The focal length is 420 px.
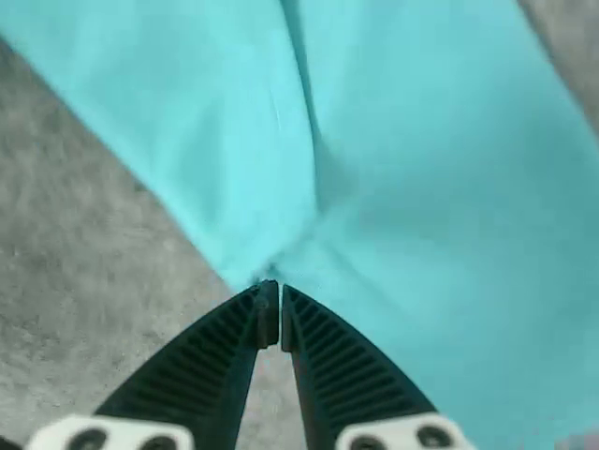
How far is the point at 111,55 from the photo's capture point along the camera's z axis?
0.474ft

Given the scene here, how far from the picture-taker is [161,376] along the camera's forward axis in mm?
89

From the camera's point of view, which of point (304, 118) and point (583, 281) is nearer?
point (304, 118)

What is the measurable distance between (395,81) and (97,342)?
0.598 ft

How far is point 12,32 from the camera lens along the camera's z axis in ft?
0.464

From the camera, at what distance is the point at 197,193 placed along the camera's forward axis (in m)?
0.169

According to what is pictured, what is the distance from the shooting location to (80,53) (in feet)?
0.474

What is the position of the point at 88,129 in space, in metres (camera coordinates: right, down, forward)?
(-0.082, -0.035, 0.157)

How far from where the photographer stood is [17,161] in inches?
6.46

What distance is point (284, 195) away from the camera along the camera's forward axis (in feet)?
0.549

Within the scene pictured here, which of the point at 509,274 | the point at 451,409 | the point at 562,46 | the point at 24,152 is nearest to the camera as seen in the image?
the point at 562,46

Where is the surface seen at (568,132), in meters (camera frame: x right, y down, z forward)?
(0.094, -0.034, 0.154)

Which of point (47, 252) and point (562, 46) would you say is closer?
point (562, 46)

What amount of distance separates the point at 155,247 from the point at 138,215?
1.6 centimetres

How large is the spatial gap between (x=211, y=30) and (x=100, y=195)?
0.079 m

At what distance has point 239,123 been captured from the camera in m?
0.155

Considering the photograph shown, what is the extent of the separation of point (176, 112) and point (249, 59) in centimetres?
3.3
